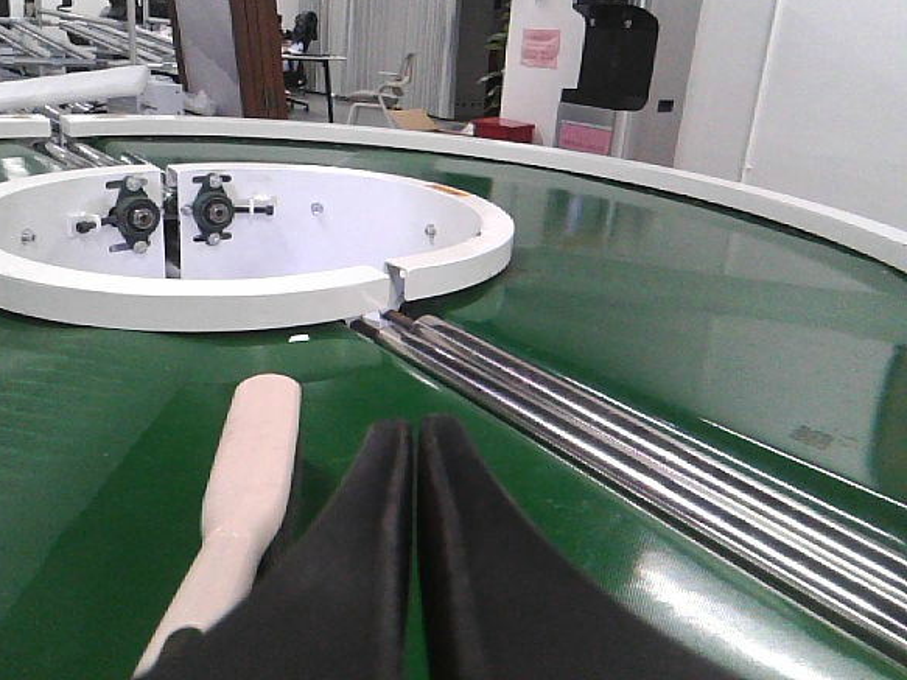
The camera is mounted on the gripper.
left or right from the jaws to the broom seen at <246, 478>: Left.
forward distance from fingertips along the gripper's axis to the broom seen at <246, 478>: 18.8 centimeters.
